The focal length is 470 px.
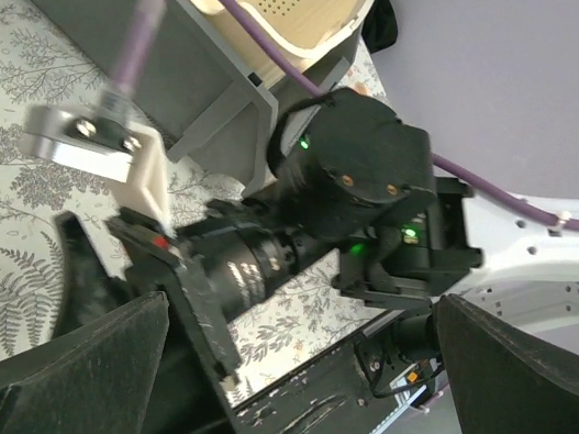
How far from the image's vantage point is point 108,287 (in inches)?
10.46

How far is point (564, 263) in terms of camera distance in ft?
0.950

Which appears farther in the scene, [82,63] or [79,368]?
[82,63]

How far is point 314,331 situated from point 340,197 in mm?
423

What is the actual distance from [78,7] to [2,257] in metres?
0.253

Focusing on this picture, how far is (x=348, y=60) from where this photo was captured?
0.691 meters

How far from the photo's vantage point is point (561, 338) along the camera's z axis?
83.5 centimetres

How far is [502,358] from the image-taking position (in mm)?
96

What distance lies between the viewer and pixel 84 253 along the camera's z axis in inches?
10.34

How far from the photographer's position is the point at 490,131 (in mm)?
848

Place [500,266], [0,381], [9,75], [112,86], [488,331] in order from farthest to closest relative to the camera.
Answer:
[9,75], [500,266], [112,86], [488,331], [0,381]

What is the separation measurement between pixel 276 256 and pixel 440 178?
12.0 cm

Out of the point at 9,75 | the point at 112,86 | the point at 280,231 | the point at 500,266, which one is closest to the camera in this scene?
the point at 112,86

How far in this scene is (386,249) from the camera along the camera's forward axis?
26.9 centimetres

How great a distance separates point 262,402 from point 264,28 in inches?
15.19

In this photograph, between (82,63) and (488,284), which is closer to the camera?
(488,284)

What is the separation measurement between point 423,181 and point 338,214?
0.138 feet

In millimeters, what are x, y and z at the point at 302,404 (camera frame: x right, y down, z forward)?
(17, 225, 554)

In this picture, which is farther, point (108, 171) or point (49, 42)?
point (49, 42)

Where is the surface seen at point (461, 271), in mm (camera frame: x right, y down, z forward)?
(104, 33, 278)

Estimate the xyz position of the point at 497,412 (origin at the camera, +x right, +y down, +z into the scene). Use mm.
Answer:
(45, 43, 98)

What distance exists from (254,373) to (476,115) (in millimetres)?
624

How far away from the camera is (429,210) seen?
29.1cm
